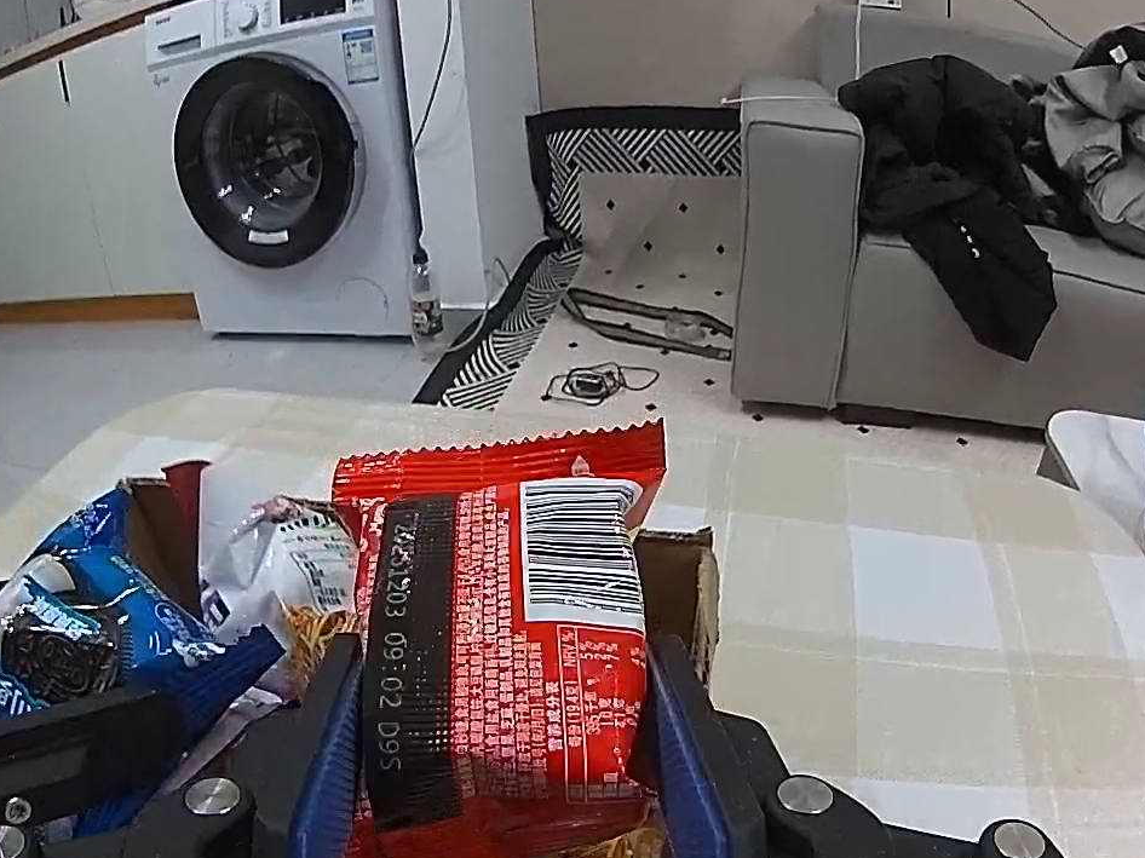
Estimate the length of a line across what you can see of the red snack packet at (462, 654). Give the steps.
Real size ≈ 4.3 cm
Edge pixels: (364, 657), (644, 649)
Apparent size = √((644 − 364)² + (657 − 649)²) = 280 px
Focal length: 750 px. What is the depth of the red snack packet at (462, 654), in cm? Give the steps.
Distance from the camera = focal length × real size / apparent size = 750 × 4.3 / 280 = 11.5 cm
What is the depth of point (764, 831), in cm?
7.5
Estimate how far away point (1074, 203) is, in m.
1.180
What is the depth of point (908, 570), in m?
0.344
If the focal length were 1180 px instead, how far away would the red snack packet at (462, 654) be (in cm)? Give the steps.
Distance from the camera = focal length × real size / apparent size = 1180 × 4.3 / 280 = 18.1 cm
